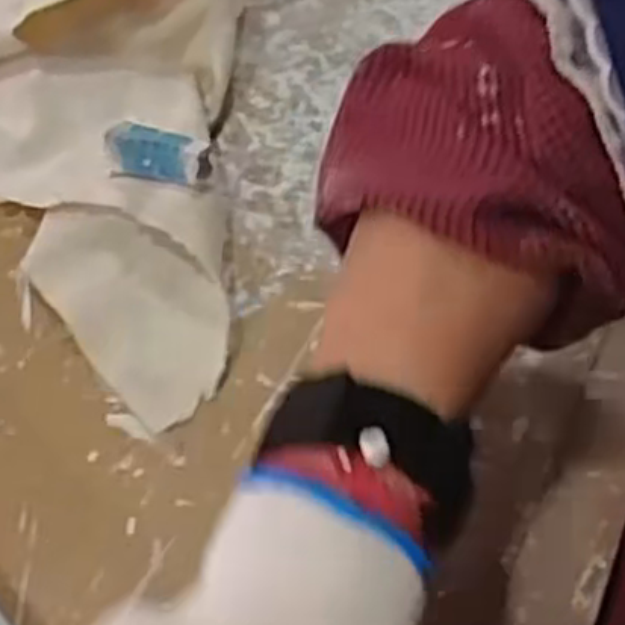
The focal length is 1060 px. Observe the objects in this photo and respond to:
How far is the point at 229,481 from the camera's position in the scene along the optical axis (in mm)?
454

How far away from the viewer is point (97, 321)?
0.483 metres

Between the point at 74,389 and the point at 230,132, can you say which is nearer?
the point at 74,389

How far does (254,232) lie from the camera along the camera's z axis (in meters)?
0.524

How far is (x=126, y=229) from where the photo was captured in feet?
1.619

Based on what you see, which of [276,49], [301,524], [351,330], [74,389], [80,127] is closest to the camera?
[301,524]

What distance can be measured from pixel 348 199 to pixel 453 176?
3.9cm

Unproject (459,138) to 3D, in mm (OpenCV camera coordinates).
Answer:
(43, -51, 308)

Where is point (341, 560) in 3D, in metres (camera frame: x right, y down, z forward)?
(0.007, 0.059, 0.259)

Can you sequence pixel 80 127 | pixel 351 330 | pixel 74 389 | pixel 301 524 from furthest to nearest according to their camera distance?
pixel 80 127 > pixel 74 389 > pixel 351 330 > pixel 301 524

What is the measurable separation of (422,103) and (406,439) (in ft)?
0.338

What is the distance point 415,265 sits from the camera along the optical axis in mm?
306

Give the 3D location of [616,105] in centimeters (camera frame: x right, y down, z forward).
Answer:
(8.6, -5.9, 30.1)

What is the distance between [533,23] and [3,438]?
0.933 feet

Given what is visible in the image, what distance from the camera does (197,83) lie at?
1.797 ft

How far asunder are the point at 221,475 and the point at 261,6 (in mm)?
293

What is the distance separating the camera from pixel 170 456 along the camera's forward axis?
45.7cm

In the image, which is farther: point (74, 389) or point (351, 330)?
point (74, 389)

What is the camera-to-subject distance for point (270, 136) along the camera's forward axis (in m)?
0.557

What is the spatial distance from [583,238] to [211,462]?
21.0cm

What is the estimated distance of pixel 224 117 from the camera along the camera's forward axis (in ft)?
1.824

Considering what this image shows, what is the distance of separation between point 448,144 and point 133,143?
0.736 feet
